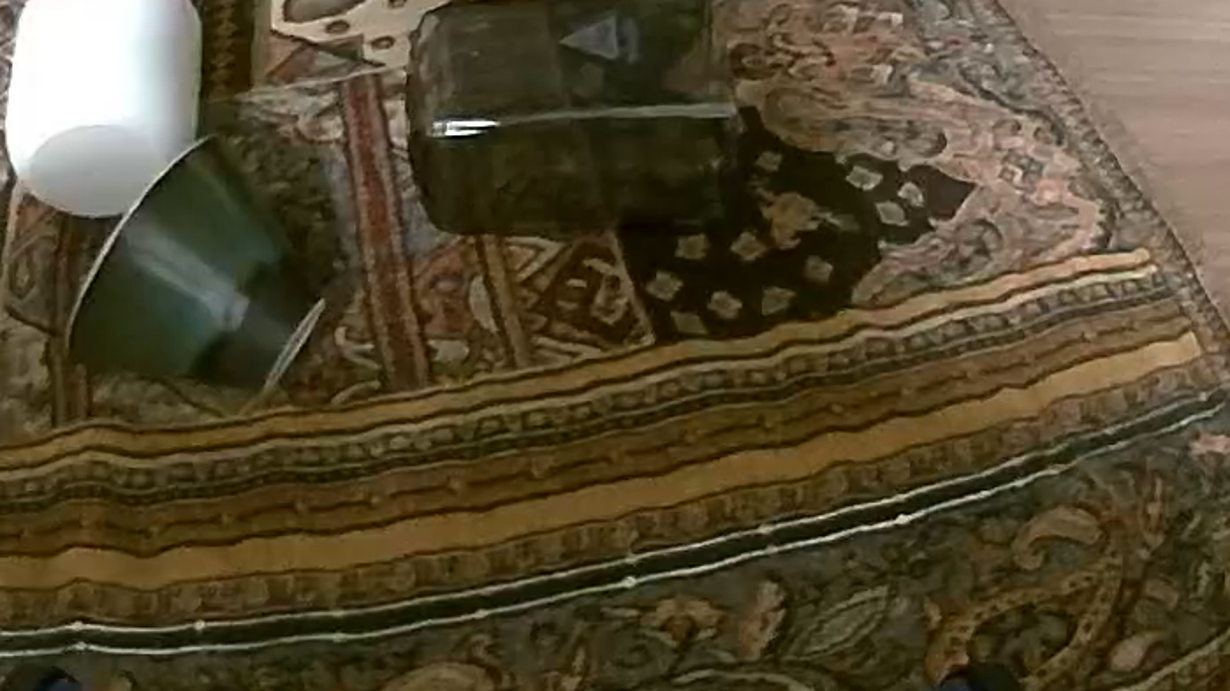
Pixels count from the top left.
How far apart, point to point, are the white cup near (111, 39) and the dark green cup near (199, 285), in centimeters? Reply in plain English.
The dark green cup near (199, 285) lies at a distance from the white cup near (111, 39) of about 10.2 centimeters.
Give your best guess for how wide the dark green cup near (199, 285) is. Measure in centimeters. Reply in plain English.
For the dark green cup near (199, 285), the width is 6.3 centimeters.
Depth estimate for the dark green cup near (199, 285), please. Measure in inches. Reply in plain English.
From where the picture was taken, the dark green cup near (199, 285) is about 11.1 inches away.
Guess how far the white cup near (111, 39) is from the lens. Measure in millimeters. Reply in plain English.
The depth of the white cup near (111, 39) is 321 millimeters.
